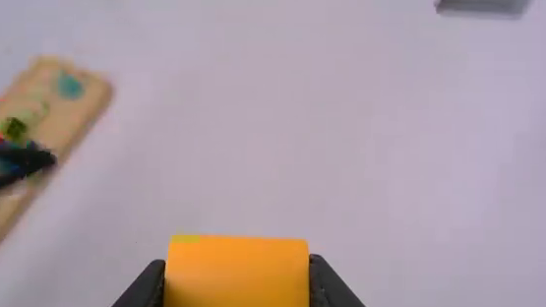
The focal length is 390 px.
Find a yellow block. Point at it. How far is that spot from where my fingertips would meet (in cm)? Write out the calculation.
Where the fingertips would meet: at (235, 278), depth ≈ 9.5 cm
Yellow block: at (236, 294), depth ≈ 8.2 cm
Ahead = object depth - fingertip depth = 8.2 - 9.5 = -1.3 cm
Right of the fingertips ≈ 0.0 cm
Down from the fingertips ≈ -0.1 cm
Straight-line distance = √(ahead² + right² + down²) = √((-1.3)² + 0.0² + (-0.1)²) = 1.3 cm
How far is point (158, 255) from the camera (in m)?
0.33
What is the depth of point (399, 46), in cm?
33.3
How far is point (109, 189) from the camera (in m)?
0.41
